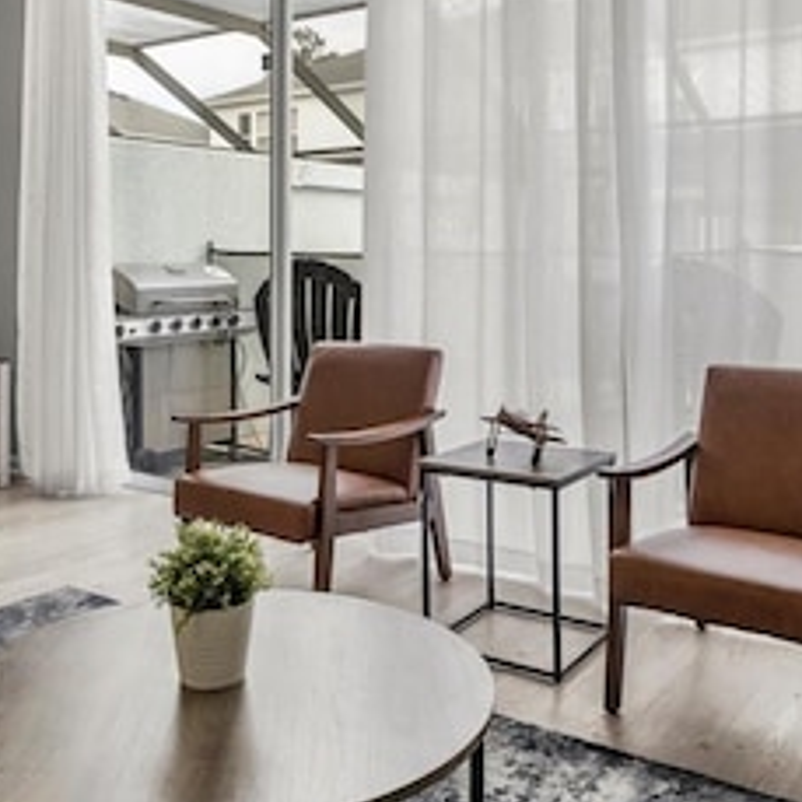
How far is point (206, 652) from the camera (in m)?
1.563
